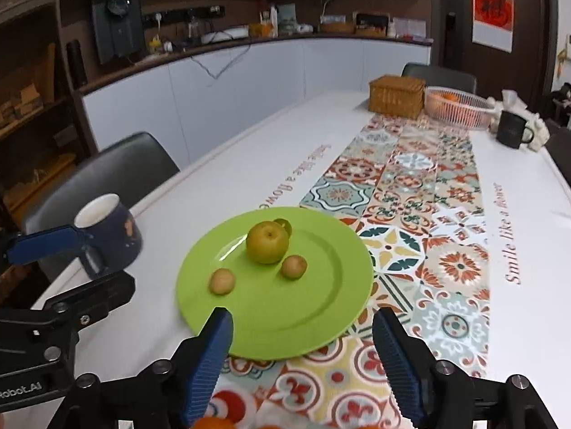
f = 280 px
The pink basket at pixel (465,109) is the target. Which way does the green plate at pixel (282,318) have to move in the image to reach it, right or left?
right
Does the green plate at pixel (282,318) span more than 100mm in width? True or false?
True.
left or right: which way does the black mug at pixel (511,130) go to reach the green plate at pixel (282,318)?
left
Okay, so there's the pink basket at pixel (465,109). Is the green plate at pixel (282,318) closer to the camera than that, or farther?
closer
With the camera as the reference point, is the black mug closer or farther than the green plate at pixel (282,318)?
farther
